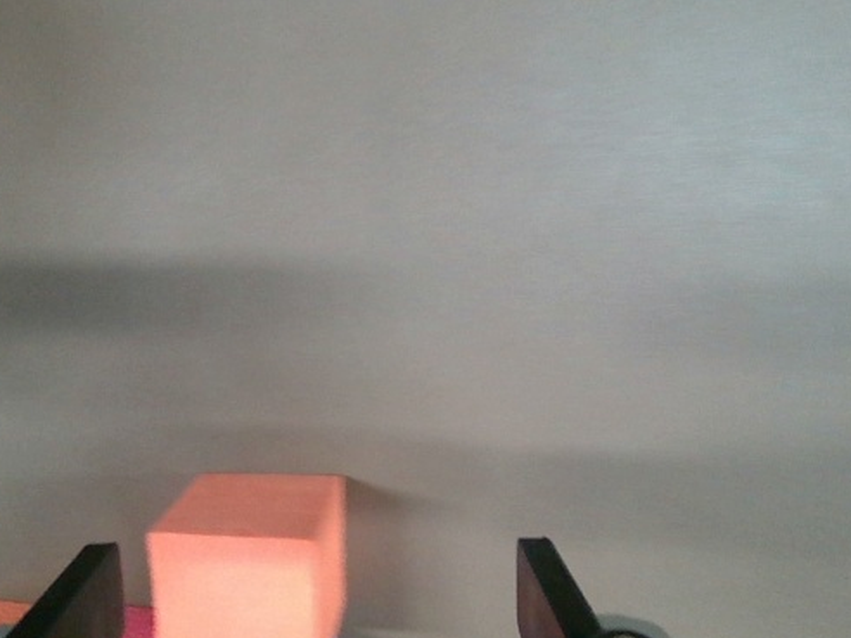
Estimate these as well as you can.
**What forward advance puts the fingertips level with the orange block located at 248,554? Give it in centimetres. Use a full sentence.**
Looking down the gripper's axis, the fingertips are behind the orange block located at 248,554 by 5.7 centimetres.

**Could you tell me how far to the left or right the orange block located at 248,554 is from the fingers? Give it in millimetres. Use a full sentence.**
I need to move sideways to line up with the orange block located at 248,554, and the move is 28 millimetres to the left.

